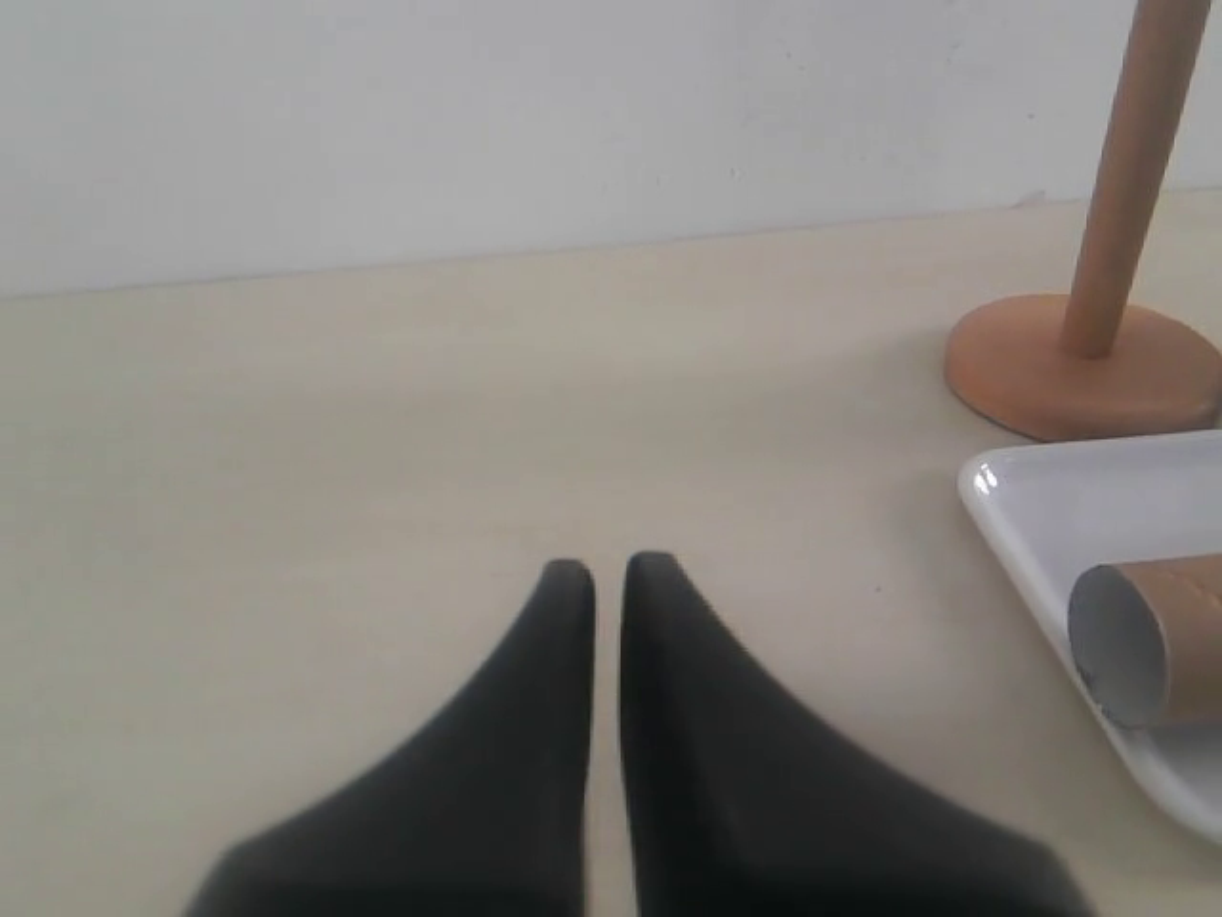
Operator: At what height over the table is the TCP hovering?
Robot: I'd estimate 173 mm.
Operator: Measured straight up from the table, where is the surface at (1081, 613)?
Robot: Its height is 34 mm.
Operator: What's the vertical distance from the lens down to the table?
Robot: The camera is at 264 mm.
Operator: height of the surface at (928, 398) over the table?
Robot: Its height is 0 mm.
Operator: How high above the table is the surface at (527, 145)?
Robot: Its height is 79 mm.
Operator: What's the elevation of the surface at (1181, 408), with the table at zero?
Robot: It's 15 mm up.
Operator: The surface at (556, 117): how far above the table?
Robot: It's 97 mm up.
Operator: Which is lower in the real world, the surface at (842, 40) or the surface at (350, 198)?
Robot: The surface at (350, 198) is lower.
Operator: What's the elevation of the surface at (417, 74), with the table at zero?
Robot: Its height is 132 mm.
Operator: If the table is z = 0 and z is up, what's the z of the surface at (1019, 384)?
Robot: Its height is 16 mm.
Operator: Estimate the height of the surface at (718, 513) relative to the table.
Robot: It's 0 mm up.
